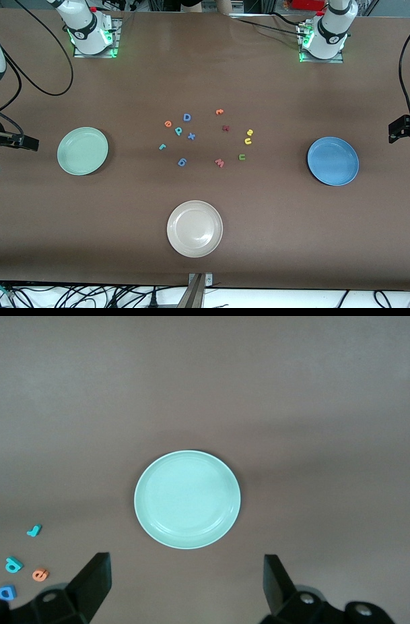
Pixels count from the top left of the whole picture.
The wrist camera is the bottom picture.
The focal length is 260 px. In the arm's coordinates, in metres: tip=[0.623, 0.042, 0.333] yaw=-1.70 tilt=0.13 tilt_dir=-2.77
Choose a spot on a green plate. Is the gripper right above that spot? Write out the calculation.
Green plate: at (187, 499)
Spot straight below the gripper: (187, 457)
Gap right in the picture ≈ -0.003 m
Gap up in the picture ≈ -0.086 m
Picture right, in the arm's axes = (cos(yaw), sin(yaw)) = (cos(-1.70), sin(-1.70)) = (-0.129, -0.992)
Picture up, in the arm's axes = (-sin(yaw), cos(yaw)) = (0.992, -0.129)
Move = gap right × picture right + gap up × picture up = -0.003 × (-0.129, -0.992) + (-0.086) × (0.992, -0.129) = (-0.085, 0.014) m
Goal = tip + move = (0.623, 0.042) + (-0.085, 0.014) = (0.538, 0.056) m
Distance to move = √((-0.085)² + 0.014²) = 0.086 m
Lined up (within 0.02 m)? 0.086 ≥ 0.02, so no
